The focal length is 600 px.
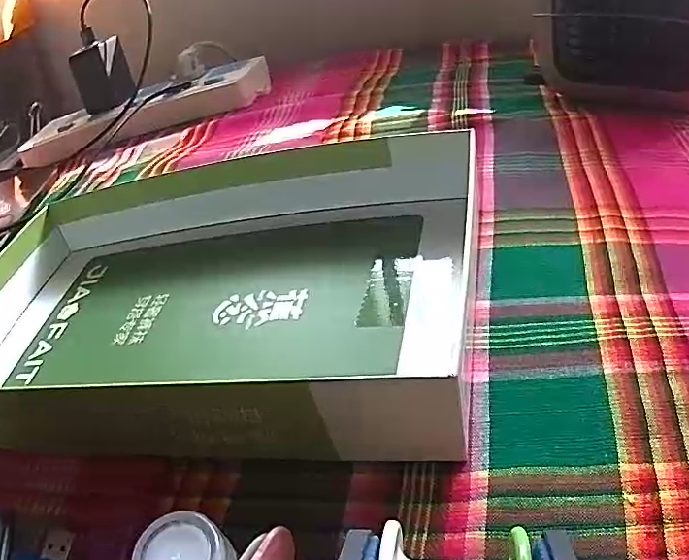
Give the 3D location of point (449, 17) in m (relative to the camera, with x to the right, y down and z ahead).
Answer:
(0.090, -0.259, 0.538)

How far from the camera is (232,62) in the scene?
0.571 metres

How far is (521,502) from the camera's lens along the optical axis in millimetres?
142

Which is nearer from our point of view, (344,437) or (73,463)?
(344,437)

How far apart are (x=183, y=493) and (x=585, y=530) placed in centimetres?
11.9

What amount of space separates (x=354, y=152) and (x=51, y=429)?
0.169m

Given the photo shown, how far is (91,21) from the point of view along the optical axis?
0.634 meters

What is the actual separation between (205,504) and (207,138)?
0.332 metres

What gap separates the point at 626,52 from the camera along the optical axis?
0.318 meters

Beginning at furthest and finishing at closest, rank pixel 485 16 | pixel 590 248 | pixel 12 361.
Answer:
pixel 485 16 > pixel 12 361 > pixel 590 248

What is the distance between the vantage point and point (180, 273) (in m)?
0.275

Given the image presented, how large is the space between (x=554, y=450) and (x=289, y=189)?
0.585 ft

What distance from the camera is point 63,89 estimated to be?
0.699 metres

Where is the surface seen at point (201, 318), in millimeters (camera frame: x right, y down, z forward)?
(-59, 14, 241)

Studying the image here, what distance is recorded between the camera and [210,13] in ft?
1.968

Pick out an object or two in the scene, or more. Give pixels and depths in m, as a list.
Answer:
- heater [630, 11]: 0.304 m
- open green box [203, 418]: 0.166 m

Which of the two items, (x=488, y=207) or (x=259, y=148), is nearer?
(x=488, y=207)

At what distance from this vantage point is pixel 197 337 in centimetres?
23.2
